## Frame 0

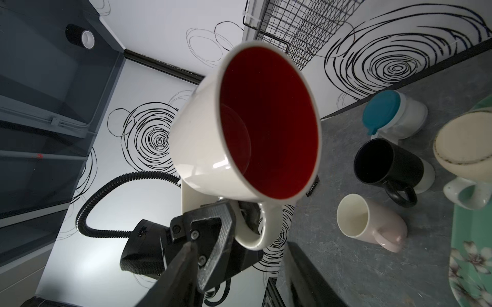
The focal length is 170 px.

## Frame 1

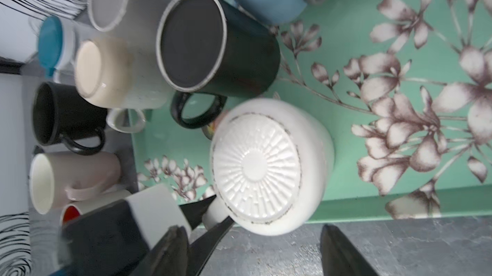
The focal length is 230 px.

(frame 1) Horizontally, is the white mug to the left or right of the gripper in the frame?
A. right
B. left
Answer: B
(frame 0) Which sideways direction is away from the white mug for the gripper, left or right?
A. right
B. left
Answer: B
